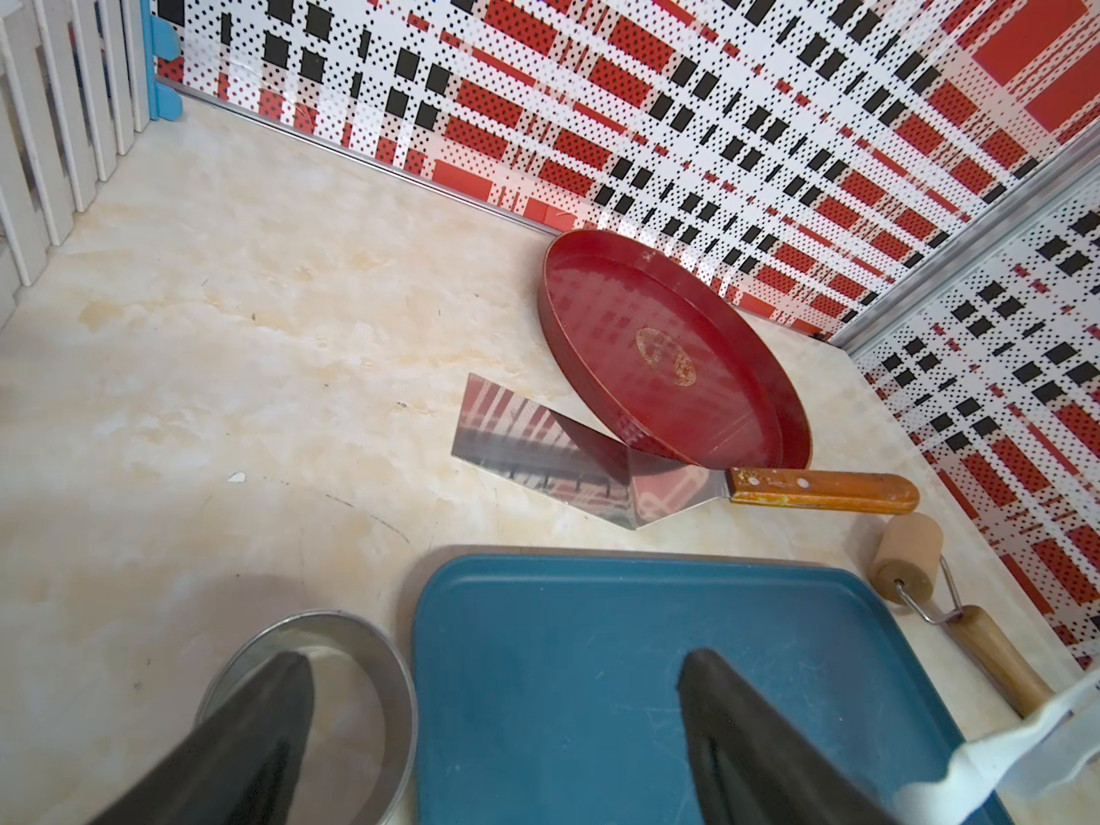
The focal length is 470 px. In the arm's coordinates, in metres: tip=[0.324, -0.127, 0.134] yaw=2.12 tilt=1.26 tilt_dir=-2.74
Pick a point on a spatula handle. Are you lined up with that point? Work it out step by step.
Spatula handle: at (765, 486)
Where the gripper would land, going straight down: (355, 773)
Offset right in the picture ≈ 0.227 m
Offset up in the picture ≈ 0.151 m
Picture right, in the arm's axes = (cos(yaw), sin(yaw)) = (cos(2.12), sin(2.12)) = (-0.522, 0.853)
Picture up, in the arm's axes = (-sin(yaw), cos(yaw)) = (-0.853, -0.522)
Move = offset right × picture right + offset up × picture up = 0.227 × (-0.522, 0.853) + 0.151 × (-0.853, -0.522) = (-0.247, 0.115) m
New position = tip + move = (0.324, -0.127) + (-0.247, 0.115) = (0.077, -0.012) m
Distance to move = √((-0.247)² + 0.115²) = 0.272 m
Lined up (within 0.02 m)? 0.272 ≥ 0.02, so no
